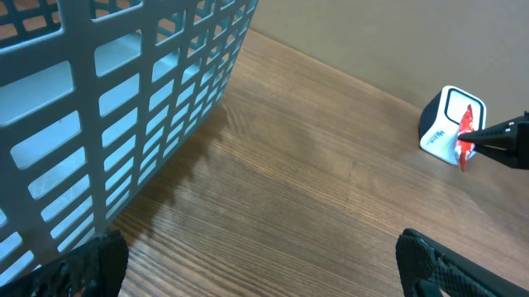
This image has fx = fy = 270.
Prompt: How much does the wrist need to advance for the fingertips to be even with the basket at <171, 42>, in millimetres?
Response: 83 mm

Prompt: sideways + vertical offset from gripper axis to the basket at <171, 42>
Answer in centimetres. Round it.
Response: left by 5 cm; up by 6 cm

